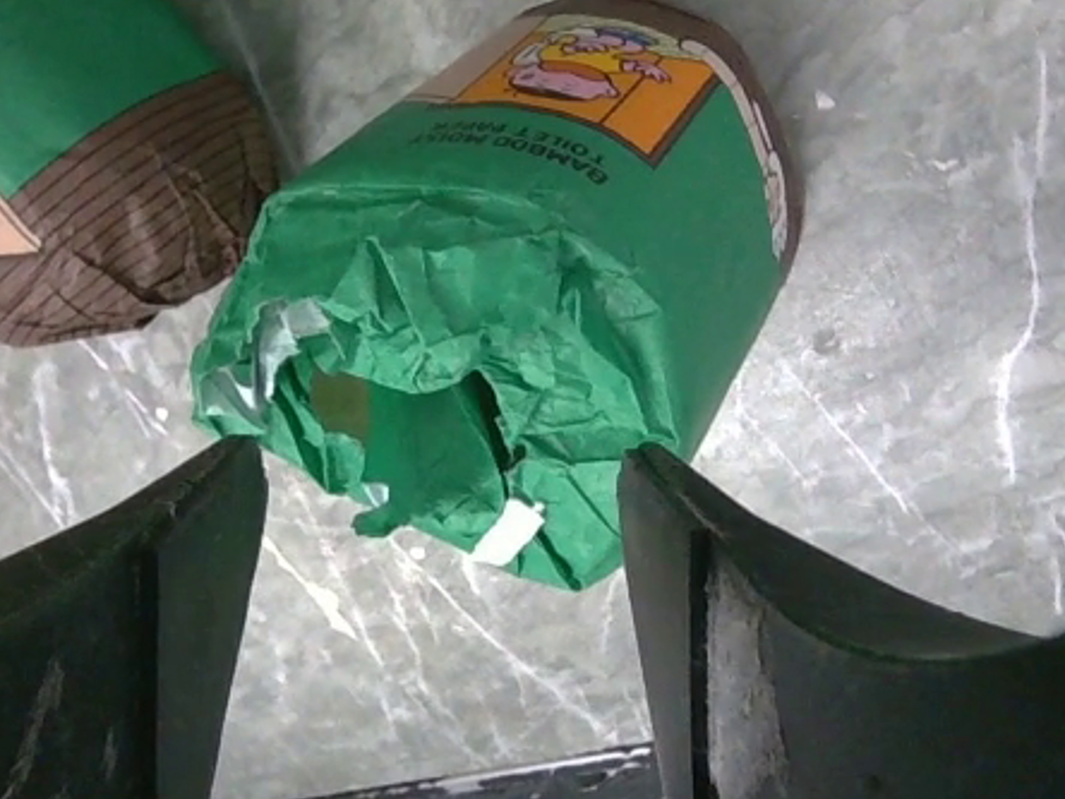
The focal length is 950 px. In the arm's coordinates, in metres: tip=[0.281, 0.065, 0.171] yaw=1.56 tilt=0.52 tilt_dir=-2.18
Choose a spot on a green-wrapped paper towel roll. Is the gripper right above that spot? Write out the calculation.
Green-wrapped paper towel roll: at (516, 286)
Going straight down, the gripper lands at: (551, 331)
Offset right in the picture ~ -0.005 m
Offset up in the picture ~ 0.010 m
Picture right, in the arm's axes = (cos(yaw), sin(yaw)) = (cos(1.56), sin(1.56)) = (0.011, 1.000)
Picture up, in the arm's axes = (-sin(yaw), cos(yaw)) = (-1.000, 0.011)
Move = offset right * picture right + offset up * picture up = -0.005 * (0.011, 1.000) + 0.010 * (-1.000, 0.011) = (-0.010, -0.005) m
Goal = tip + move = (0.281, 0.065) + (-0.010, -0.005) = (0.271, 0.060) m
Length of the move = sqrt((-0.010)**2 + (-0.005)**2) = 0.011 m
Lined up (within 0.02 m)? 0.011 < 0.02, so yes
